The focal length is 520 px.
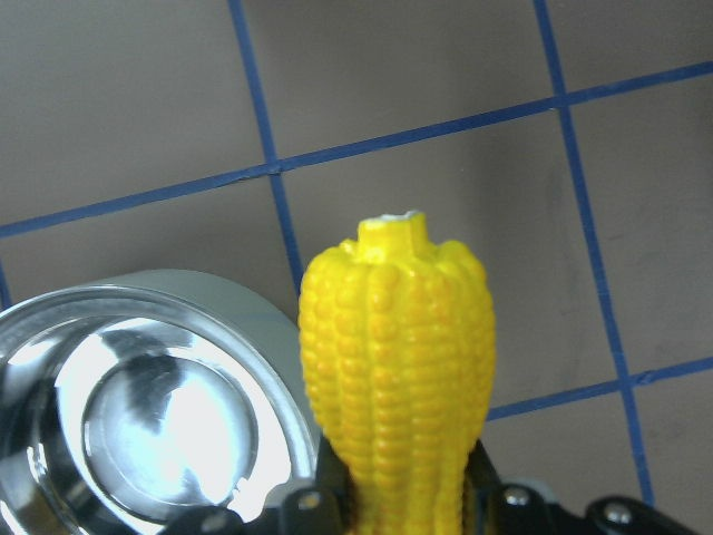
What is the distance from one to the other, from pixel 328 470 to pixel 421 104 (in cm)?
35.0

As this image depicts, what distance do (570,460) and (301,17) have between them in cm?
42.9

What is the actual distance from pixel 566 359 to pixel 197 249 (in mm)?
319

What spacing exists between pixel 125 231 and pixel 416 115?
0.841 feet

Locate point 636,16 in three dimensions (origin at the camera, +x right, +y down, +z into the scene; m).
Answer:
(0.227, -0.206, 0.418)

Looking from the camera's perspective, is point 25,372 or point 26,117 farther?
point 26,117

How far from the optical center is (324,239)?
42.5cm

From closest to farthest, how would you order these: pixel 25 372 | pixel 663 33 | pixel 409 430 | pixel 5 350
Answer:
pixel 409 430 < pixel 5 350 < pixel 25 372 < pixel 663 33

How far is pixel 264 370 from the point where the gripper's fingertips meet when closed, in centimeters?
15.3

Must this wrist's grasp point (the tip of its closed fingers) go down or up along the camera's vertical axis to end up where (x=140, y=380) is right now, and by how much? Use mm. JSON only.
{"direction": "down", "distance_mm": 29}

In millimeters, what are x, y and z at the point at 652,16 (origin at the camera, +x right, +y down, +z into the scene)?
(240, -206, 418)

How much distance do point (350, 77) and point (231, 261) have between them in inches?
7.03

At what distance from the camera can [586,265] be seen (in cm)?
42.7

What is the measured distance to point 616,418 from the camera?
43.2cm

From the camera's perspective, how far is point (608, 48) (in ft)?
1.376

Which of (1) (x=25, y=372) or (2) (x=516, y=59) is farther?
(2) (x=516, y=59)

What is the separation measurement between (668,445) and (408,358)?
0.425m

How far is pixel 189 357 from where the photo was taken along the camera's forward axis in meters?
0.399

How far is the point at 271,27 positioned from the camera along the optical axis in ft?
1.371

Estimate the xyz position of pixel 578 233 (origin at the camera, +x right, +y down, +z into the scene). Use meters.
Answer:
(0.182, -0.029, 0.426)

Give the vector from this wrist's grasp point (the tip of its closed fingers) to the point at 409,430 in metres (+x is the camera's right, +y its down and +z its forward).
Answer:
(0.000, -0.021, -0.043)

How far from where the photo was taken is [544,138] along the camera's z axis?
1.386 ft

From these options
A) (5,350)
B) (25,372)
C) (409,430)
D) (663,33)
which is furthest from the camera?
(663,33)

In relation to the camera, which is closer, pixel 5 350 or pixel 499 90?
pixel 5 350

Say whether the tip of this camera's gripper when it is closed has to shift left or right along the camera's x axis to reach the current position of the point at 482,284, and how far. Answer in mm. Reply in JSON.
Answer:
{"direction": "right", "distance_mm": 18}

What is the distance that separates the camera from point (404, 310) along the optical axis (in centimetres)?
11.4

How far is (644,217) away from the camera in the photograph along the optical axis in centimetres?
42.6
